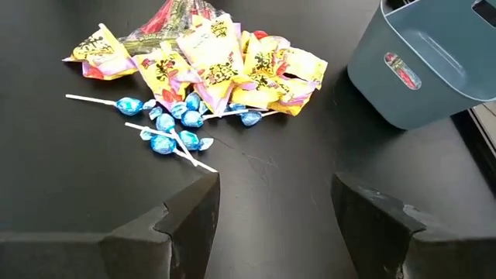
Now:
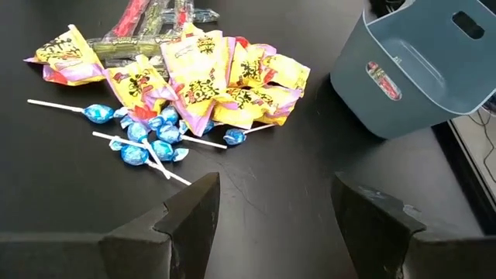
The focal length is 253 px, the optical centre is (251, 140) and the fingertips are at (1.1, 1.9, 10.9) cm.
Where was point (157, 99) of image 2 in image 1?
[182, 83]
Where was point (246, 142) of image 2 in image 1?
[265, 132]
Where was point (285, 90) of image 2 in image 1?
[303, 82]
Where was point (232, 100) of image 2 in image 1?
[249, 80]
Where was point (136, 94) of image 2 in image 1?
[163, 79]
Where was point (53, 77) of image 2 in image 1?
[91, 73]
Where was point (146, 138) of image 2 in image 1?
[173, 128]
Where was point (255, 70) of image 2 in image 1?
[268, 62]
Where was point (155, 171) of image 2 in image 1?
[183, 160]
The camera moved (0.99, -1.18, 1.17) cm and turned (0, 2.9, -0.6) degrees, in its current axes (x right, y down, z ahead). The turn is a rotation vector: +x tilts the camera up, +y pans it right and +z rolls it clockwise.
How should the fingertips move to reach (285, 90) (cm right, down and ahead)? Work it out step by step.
Match in image 1: (303, 82)
Lens distortion: small
Corrected for the turn = (303, 82) rotated by (0, -2.9, 0.6) degrees = (290, 83)
Parallax in y = 83 - 90 = -7 px, too small to triangulate
Estimated depth: about 33.6 cm
Right of the camera = (x - centre x) * depth / focal length = (285 - 251) * 33.6 / 253 = 4.5 cm
Down from the camera = (y - centre y) * depth / focal length = (90 - 140) * 33.6 / 253 = -6.6 cm
Offset = (right, down, depth) - fingertips = (4.5, -6.6, 33.6) - (1.1, 1.9, 10.9) = (3.4, -8.5, 22.7) cm
Between the fingers? no
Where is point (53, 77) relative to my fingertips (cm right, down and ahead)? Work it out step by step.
Match in image 1: (91, 73)
Lens distortion: small, but there's too little parallax to triangulate reliably
Estimated depth: about 25.0 cm
Right of the camera: about -19.9 cm
Down from the camera: about -6.3 cm
Offset = (right, down, depth) - fingertips = (-19.9, -6.3, 25.0) - (1.1, 1.9, 10.9) = (-21.0, -8.2, 14.1) cm
Between the fingers? no
